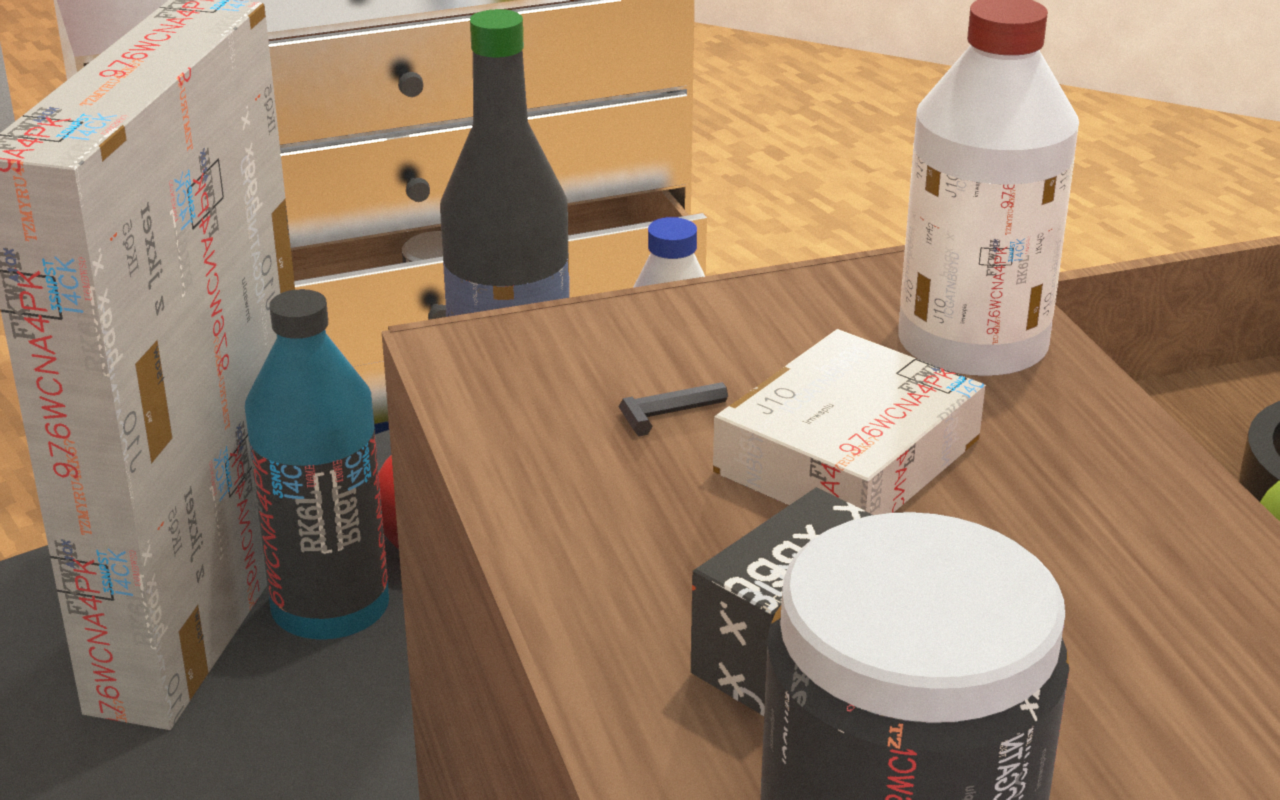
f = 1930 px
Question: How far from the camera would you say the point at [514, 60] is?
Answer: 108.9 cm

Question: nearer the camera? the point at [272, 2] or the bottle at [988, 200]
Answer: the bottle at [988, 200]

Question: please estimate depth for the box at [848, 426]
Answer: 72.2 cm

